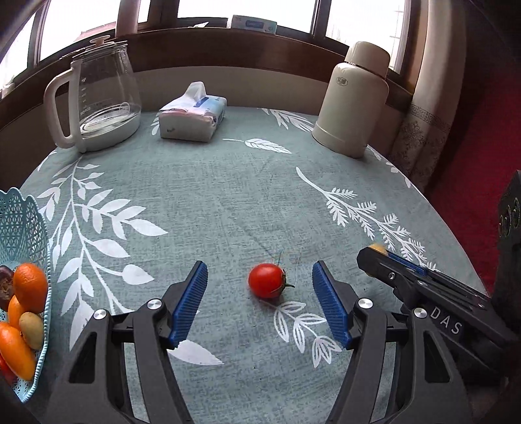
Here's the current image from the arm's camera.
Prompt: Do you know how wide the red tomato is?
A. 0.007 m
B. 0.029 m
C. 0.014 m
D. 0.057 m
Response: B. 0.029 m

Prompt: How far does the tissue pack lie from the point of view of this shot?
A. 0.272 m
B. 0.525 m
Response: A. 0.272 m

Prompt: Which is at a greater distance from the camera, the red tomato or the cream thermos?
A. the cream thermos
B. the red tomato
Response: A. the cream thermos

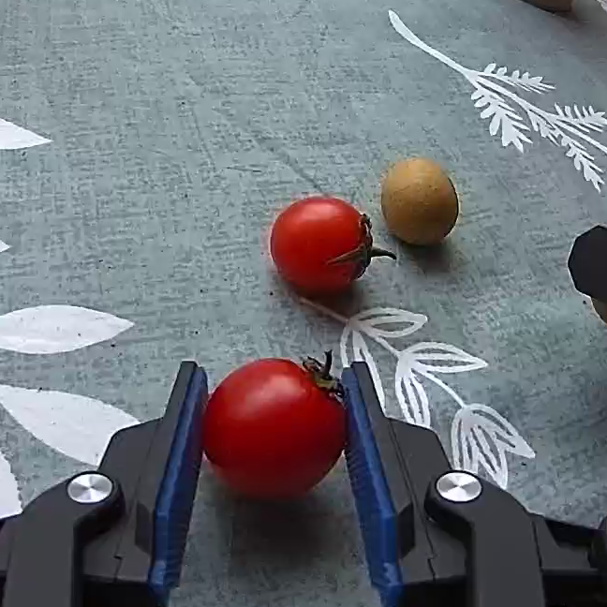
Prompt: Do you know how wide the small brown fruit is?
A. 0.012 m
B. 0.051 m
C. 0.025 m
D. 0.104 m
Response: C. 0.025 m

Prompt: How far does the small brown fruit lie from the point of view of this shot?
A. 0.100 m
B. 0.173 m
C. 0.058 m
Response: B. 0.173 m

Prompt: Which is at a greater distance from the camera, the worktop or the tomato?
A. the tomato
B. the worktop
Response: B. the worktop

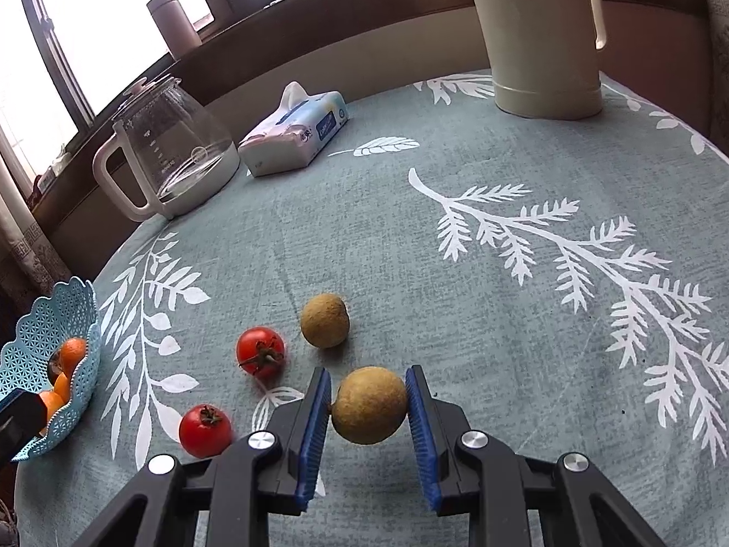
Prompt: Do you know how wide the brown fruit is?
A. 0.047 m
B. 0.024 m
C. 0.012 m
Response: B. 0.024 m

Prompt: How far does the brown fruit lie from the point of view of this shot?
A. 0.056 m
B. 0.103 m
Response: B. 0.103 m

